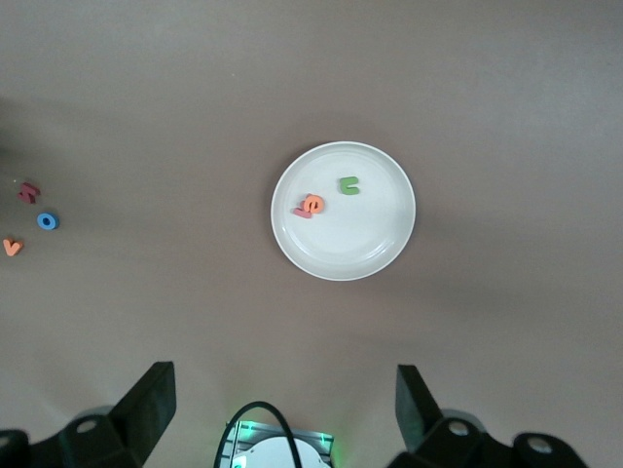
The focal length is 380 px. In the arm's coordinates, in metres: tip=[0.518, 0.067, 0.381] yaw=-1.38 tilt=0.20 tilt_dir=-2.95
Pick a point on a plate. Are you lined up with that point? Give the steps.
Plate: pixel (348, 241)
Going straight down, the gripper lands at: (302, 193)
Offset right in the image: about 0.066 m
Offset up in the image: about -0.073 m
Image right, in the arm's axes = (cos(yaw), sin(yaw)) = (cos(-1.38), sin(-1.38)) = (0.190, -0.982)
Image up, in the arm's axes = (-sin(yaw), cos(yaw)) = (0.982, 0.190)
Move = offset right * image right + offset up * image up = 0.066 * (0.190, -0.982) + (-0.073) * (0.982, 0.190) = (-0.059, -0.079) m
Target = tip + move = (0.518, 0.067) + (-0.059, -0.079) = (0.459, -0.012) m
Length of the move = sqrt((-0.059)^2 + (-0.079)^2) = 0.099 m
Lined up (within 0.02 m)? 0.099 >= 0.02, so no
